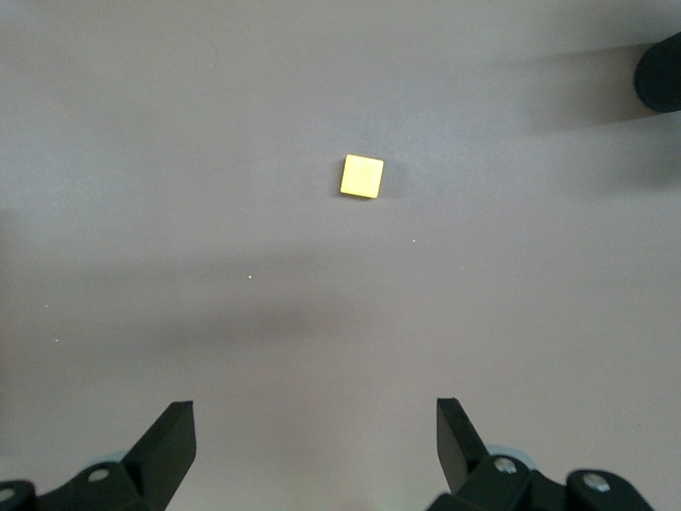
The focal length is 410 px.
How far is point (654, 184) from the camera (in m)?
0.59
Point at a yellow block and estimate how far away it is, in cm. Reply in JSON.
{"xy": [362, 176], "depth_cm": 54.3}
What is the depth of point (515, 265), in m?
0.60
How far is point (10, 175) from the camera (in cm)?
58.4
